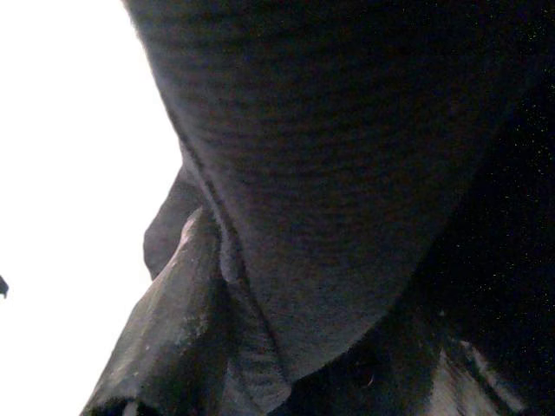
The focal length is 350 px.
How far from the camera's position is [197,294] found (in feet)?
0.212

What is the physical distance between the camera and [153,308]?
0.202ft

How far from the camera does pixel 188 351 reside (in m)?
0.057

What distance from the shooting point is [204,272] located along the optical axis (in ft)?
0.219

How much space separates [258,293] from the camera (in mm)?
70

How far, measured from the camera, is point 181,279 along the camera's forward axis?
2.60 inches

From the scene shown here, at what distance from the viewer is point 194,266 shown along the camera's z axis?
0.067m
